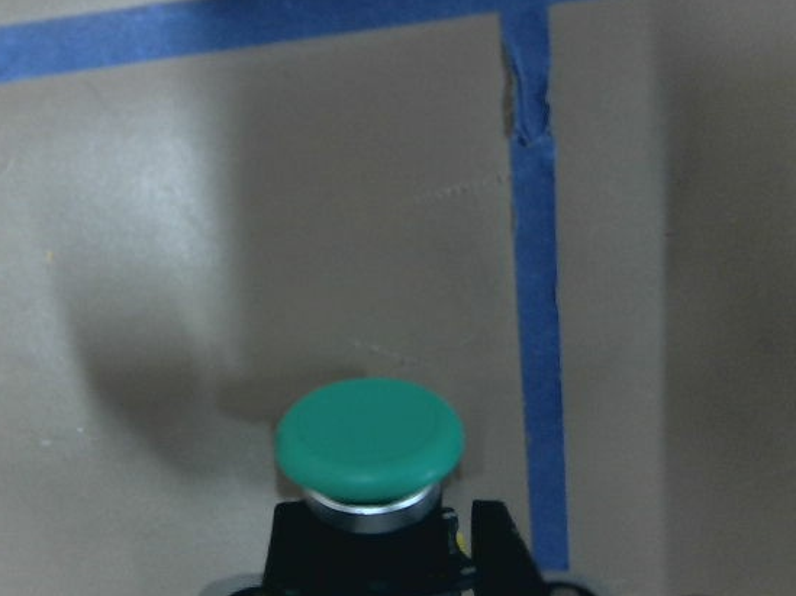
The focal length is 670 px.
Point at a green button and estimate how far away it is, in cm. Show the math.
Location: (366, 440)
Edge pixels: (277, 440), (463, 440)
Apparent size = 463 − 277 = 186 px
Physical size ≈ 3.8 cm
Depth = focal length × physical size ÷ apparent size = 670 × 3.8 ÷ 186 = 13.7 cm
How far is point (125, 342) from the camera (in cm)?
15.0
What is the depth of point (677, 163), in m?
0.15
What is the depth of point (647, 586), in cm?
18.6
